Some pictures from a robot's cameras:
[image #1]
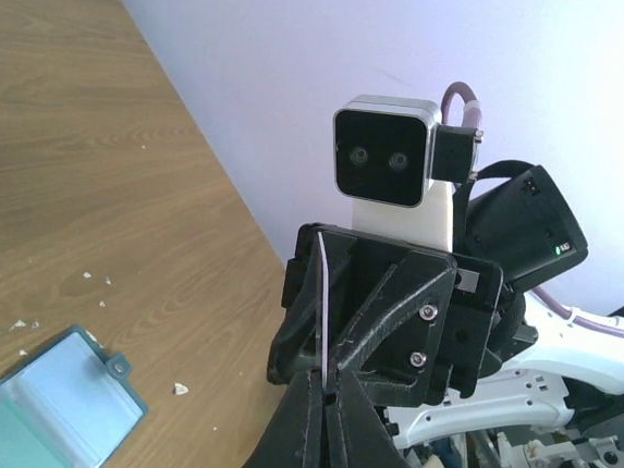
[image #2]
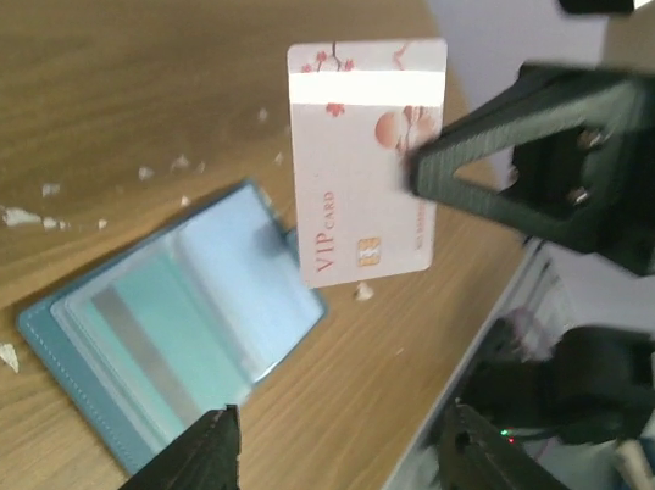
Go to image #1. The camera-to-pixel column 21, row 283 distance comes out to 36.0 centimeters.
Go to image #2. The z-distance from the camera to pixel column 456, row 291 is 47.8 centimeters.
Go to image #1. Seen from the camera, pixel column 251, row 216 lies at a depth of 73.5 centimeters.
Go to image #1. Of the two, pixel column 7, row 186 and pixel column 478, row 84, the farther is pixel column 478, row 84.
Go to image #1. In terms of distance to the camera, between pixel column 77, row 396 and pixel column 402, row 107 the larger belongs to pixel column 77, row 396.
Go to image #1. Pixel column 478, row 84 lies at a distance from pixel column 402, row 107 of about 52.4 centimeters.
